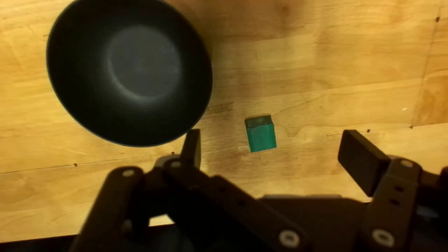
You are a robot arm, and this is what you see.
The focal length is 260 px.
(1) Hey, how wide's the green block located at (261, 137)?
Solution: 4 cm
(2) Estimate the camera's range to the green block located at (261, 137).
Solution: 36 cm
